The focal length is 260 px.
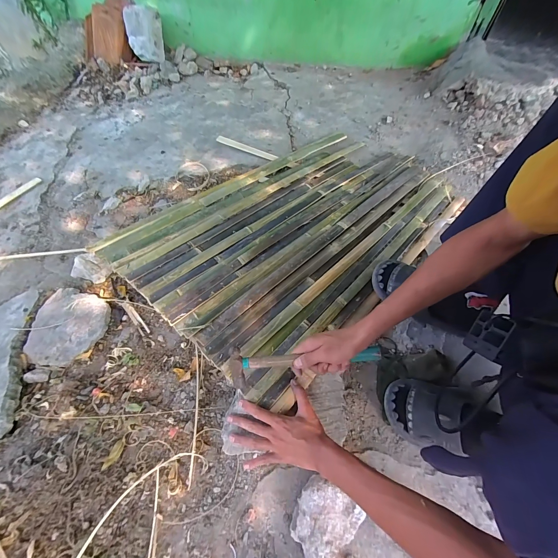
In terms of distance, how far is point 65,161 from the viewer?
3.939ft

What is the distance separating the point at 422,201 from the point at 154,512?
3.471ft

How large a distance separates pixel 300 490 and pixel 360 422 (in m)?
0.19

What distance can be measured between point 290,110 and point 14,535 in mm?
1606

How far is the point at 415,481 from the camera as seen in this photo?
531 millimetres

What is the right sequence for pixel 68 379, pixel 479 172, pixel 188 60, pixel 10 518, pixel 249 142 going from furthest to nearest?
pixel 188 60
pixel 249 142
pixel 479 172
pixel 68 379
pixel 10 518

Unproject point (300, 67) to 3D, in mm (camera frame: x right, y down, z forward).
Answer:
(120, -1179, 1467)

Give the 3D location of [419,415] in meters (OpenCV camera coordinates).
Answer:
(0.287, 0.279, 0.536)

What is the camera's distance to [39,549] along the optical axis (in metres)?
0.46

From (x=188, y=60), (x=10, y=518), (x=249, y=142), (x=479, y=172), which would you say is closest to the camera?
(x=10, y=518)

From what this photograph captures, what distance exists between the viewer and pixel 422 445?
0.55 meters

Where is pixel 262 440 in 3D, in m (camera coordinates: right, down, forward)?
(-0.031, 0.311, 0.505)

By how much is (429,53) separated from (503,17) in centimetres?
46.2

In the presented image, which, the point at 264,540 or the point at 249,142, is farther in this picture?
the point at 249,142

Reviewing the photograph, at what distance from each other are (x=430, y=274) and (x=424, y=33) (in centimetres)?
150.5

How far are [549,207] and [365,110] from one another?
1.22m

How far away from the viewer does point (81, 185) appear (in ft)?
3.55

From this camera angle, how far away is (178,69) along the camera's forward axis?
64.23 inches

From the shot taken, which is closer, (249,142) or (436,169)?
(436,169)

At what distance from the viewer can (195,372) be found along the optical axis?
645 millimetres

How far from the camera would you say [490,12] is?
1113 mm

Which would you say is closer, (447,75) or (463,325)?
(463,325)

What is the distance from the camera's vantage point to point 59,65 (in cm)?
163.9
